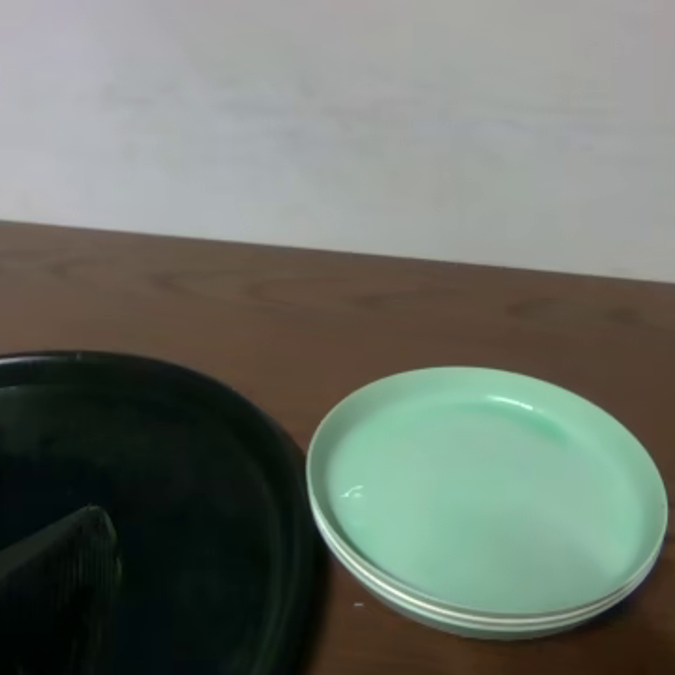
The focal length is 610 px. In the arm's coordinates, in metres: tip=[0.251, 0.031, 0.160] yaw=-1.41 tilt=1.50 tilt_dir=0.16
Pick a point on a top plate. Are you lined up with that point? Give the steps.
Top plate: at (488, 492)
Going straight down, the gripper lands: below the picture
Gap right in the picture: about 0.043 m
Gap up in the picture: about 0.185 m
Picture right, in the arm's axes = (cos(yaw), sin(yaw)) = (cos(-1.41), sin(-1.41)) = (0.160, -0.987)
Picture up, in the arm's axes = (-sin(yaw), cos(yaw)) = (0.987, 0.160)
Move = gap right * picture right + gap up * picture up = 0.043 * (0.160, -0.987) + 0.185 * (0.987, 0.160) = (0.189, -0.013) m
New position = tip + move = (0.251, 0.031) + (0.189, -0.013) = (0.440, 0.018) m
Length of the move = sqrt(0.189^2 + (-0.013)^2) = 0.189 m
Lined up (within 0.02 m)? 0.189 >= 0.02, so no
